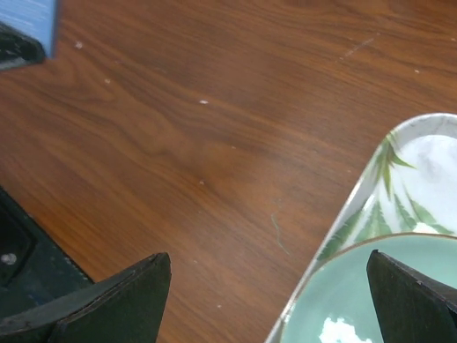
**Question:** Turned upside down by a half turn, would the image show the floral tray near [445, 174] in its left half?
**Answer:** yes

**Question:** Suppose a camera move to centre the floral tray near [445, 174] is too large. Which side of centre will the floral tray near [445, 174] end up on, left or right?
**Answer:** left

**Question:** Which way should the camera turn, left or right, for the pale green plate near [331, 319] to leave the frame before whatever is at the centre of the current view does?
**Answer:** left

